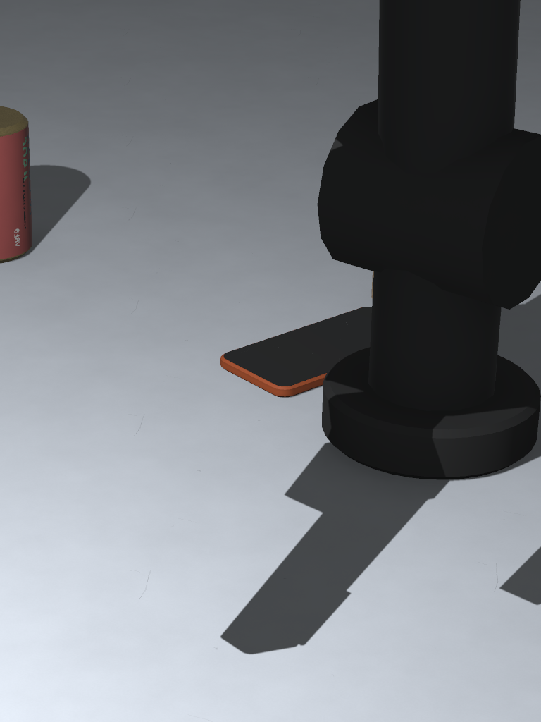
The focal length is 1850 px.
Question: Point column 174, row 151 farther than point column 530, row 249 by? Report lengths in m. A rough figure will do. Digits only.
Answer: 0.6

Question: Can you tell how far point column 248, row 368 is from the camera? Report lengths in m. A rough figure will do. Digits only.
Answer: 1.3

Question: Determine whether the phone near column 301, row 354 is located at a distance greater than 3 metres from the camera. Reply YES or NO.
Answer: NO.

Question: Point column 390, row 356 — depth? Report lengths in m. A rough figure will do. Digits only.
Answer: 1.2

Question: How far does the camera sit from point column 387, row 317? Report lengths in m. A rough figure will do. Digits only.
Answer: 1.2

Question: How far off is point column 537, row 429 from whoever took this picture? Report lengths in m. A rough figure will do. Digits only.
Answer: 1.2

